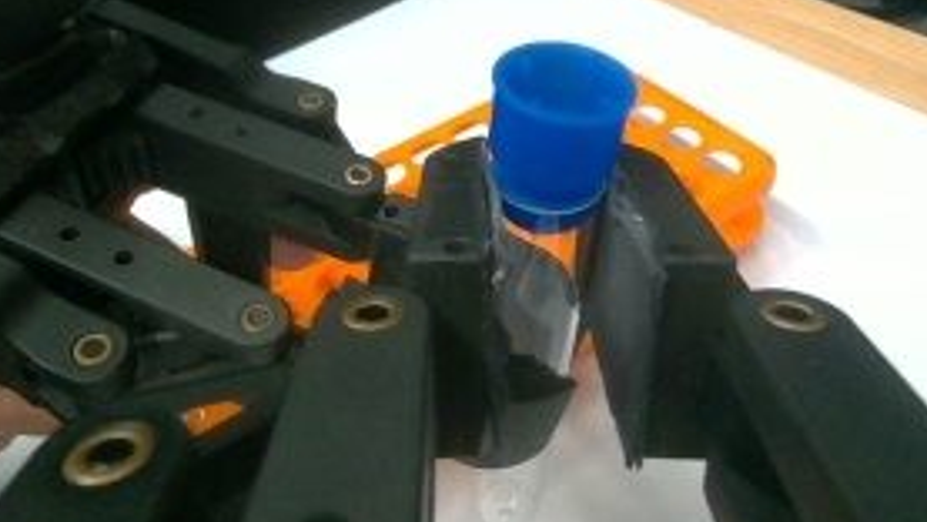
Can you estimate how wide the blue cap at 563,88 actually is?
1.3 cm
